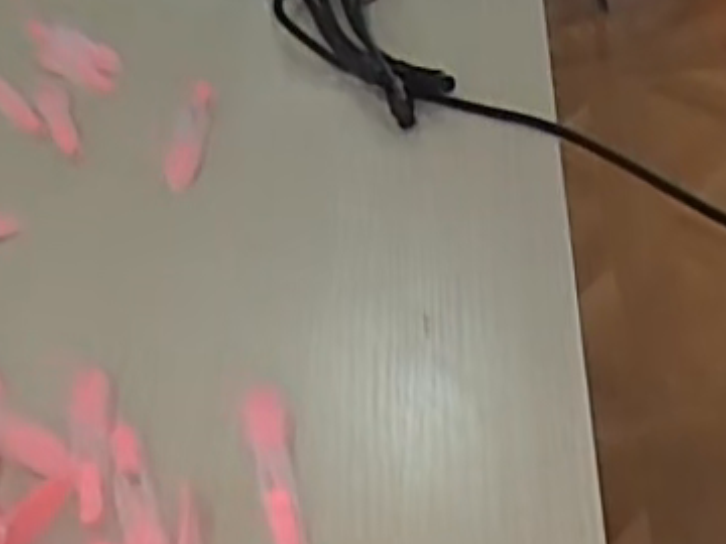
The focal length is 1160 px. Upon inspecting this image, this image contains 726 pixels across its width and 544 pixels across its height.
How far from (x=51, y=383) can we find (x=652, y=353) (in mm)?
1070

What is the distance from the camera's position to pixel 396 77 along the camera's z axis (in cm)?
56.9

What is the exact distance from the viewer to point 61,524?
40.7 cm

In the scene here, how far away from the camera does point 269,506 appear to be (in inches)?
15.46

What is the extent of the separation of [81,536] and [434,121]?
248 mm

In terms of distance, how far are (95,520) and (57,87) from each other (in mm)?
314

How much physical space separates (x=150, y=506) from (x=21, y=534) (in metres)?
0.042

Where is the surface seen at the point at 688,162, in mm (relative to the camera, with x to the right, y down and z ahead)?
(447, -151, 1553)

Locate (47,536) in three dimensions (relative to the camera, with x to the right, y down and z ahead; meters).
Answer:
(-0.101, 0.086, 0.405)

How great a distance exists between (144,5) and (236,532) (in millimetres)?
425

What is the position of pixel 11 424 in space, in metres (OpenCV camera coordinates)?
(-0.125, 0.054, 0.449)

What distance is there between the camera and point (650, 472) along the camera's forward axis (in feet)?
4.094

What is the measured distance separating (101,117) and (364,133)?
13.8cm

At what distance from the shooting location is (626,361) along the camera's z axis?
143.1 cm

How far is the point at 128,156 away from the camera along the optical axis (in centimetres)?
59.6

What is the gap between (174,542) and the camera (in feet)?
1.293

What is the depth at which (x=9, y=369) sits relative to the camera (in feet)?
1.560

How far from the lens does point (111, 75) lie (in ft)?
2.124
